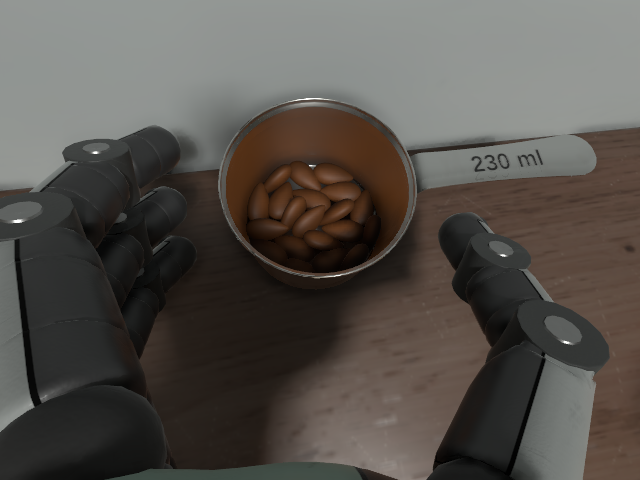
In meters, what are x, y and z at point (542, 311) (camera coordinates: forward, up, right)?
(0.090, -0.019, 0.059)

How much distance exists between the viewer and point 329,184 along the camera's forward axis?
0.188 m

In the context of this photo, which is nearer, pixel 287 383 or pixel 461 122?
pixel 287 383

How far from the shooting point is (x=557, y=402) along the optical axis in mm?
68

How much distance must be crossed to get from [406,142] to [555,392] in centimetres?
15.8

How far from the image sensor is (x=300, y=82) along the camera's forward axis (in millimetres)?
143

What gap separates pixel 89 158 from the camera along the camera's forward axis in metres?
0.089

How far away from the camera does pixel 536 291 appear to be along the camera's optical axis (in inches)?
3.82

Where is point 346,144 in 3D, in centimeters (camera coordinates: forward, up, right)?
(17.2, 4.8, 1.3)

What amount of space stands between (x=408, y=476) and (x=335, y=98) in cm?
17.4

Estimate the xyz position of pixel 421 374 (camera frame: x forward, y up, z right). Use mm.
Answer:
(167, -66, 50)

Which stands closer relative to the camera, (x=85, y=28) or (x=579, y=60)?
(x=85, y=28)

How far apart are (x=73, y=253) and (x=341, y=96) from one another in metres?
0.127

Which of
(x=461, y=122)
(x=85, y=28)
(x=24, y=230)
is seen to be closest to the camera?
(x=24, y=230)

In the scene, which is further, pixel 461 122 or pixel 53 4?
pixel 461 122

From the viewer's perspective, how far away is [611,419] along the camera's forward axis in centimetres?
16.7

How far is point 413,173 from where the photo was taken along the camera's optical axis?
14.1cm

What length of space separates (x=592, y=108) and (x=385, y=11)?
15.6 cm

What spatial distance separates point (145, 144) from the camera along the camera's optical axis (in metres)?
0.104

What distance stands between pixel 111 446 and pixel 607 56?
22.2 cm

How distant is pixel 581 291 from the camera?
0.610ft

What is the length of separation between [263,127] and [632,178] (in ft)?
0.740

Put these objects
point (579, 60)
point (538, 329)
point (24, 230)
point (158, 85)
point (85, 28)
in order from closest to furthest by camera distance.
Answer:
point (24, 230) < point (538, 329) < point (85, 28) < point (158, 85) < point (579, 60)
